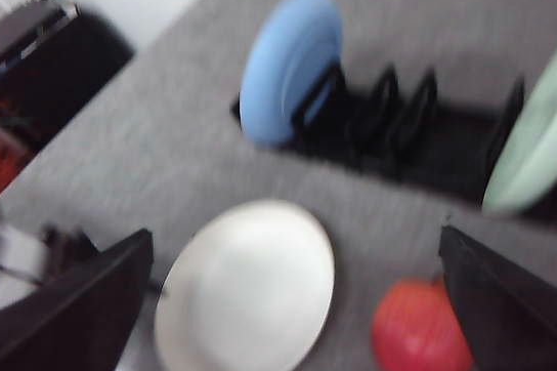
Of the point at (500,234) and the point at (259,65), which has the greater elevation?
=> It's the point at (259,65).
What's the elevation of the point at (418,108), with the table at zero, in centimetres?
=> Its height is 4.5 cm.
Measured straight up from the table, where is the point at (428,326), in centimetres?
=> It's 6.8 cm up.
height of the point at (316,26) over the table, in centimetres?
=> It's 14.8 cm up.
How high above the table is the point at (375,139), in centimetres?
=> Its height is 1.6 cm.
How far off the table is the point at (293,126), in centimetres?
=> Its height is 6.1 cm.
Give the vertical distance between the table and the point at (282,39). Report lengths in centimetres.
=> Its height is 17.1 cm.
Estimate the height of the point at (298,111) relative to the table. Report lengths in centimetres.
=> Its height is 7.2 cm.
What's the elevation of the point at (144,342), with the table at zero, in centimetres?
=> Its height is 0.0 cm.
